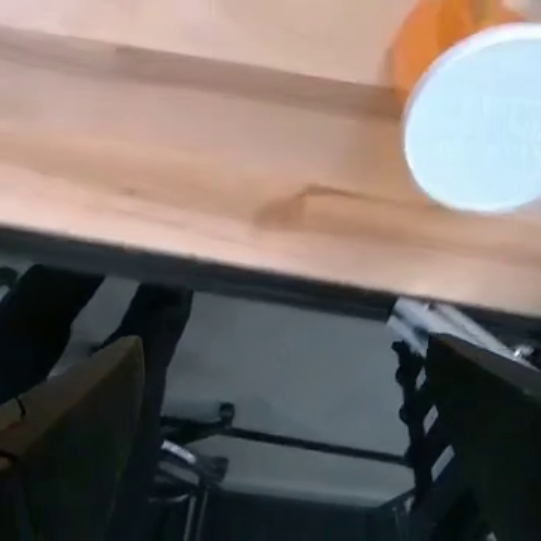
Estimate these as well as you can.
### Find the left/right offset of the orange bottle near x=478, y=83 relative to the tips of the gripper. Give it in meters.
Looks like 0.042 m to the right.

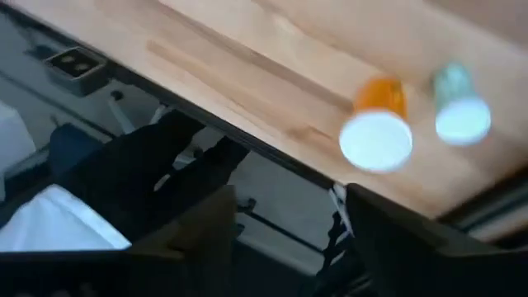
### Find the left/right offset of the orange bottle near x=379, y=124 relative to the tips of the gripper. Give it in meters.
Looks like 0.058 m to the right.

